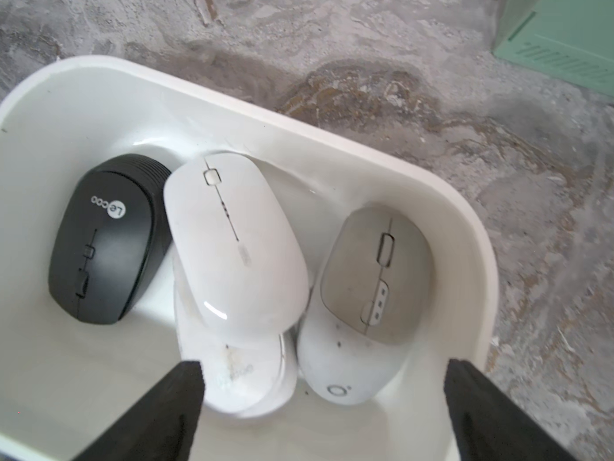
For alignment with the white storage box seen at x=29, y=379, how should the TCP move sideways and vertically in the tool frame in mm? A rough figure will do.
left: 149 mm, down: 51 mm

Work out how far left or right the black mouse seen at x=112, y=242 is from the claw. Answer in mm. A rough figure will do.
left: 123 mm

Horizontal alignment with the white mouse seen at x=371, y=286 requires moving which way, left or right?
right

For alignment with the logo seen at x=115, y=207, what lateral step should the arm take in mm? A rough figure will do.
left: 122 mm

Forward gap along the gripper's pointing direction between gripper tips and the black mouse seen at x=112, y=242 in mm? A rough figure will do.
79 mm

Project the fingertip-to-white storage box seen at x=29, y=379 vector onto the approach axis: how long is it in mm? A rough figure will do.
33 mm

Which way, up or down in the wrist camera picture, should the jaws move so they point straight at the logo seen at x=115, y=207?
up

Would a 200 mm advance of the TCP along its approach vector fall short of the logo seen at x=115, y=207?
no

